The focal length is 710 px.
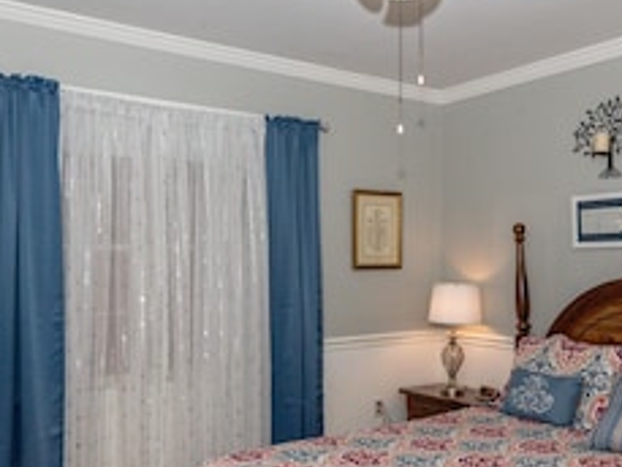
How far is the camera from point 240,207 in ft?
12.8

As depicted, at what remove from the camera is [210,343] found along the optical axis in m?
3.79

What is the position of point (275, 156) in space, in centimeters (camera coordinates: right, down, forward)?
(-18, -42, 405)

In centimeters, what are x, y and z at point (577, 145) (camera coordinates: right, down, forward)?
(151, -48, 393)

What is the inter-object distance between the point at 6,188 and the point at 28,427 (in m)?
1.07

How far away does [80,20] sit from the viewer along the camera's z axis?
11.7 ft

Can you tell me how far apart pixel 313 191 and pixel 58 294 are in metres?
1.52

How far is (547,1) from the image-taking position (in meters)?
3.19

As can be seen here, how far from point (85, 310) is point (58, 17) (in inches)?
54.4

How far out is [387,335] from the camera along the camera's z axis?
178 inches

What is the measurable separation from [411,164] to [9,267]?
99.6 inches

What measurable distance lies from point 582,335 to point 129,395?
2371 mm

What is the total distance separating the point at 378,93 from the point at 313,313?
148 centimetres

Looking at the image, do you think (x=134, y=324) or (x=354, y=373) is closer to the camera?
(x=134, y=324)

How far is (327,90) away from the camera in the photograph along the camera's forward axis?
4.35 metres

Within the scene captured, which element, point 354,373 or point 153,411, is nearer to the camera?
point 153,411

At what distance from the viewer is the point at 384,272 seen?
453 centimetres

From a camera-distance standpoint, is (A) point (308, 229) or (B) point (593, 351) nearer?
(B) point (593, 351)

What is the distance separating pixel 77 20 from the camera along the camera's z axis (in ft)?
11.6

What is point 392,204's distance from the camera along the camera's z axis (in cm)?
455

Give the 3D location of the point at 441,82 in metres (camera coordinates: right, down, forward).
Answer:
(0.85, -0.95, 4.57)
